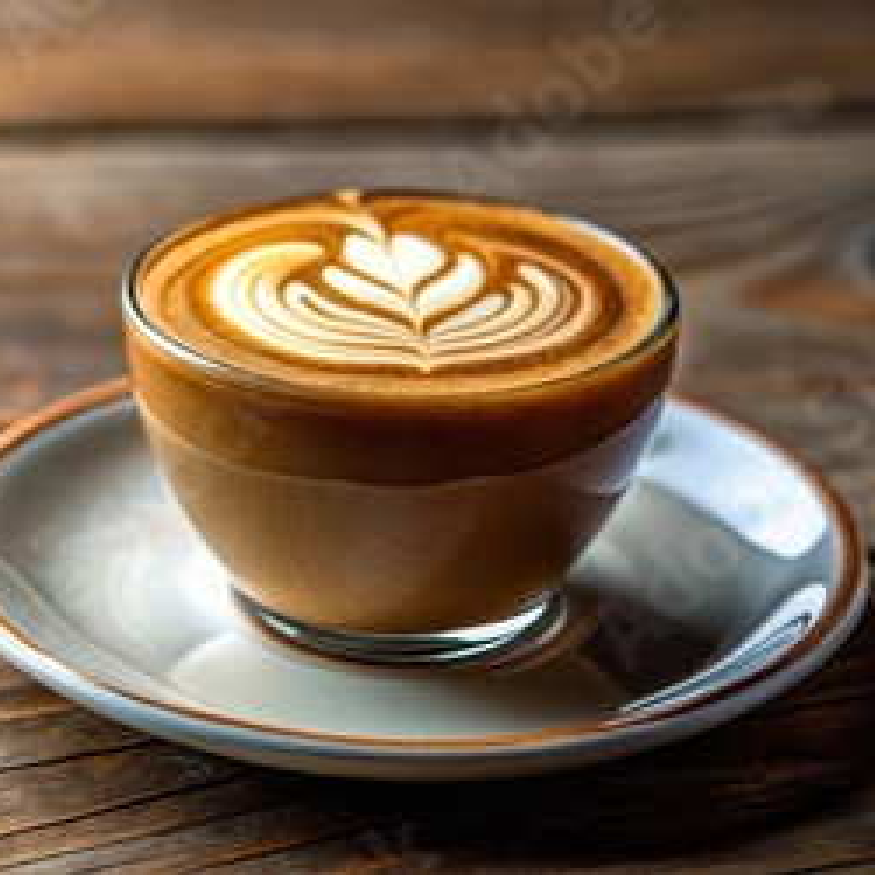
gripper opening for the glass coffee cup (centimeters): 8.4
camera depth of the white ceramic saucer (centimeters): 51.1
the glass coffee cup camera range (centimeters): 49.4
